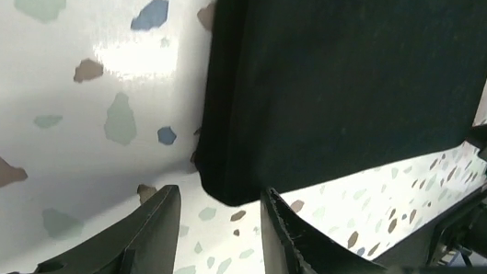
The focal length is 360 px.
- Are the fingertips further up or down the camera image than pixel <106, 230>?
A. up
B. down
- A.
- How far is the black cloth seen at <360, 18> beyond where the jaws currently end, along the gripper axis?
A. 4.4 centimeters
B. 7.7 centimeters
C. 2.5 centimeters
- B.
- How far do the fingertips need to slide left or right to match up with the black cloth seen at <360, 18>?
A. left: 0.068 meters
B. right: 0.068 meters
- B.
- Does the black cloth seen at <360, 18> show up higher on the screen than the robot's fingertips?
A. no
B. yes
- B.
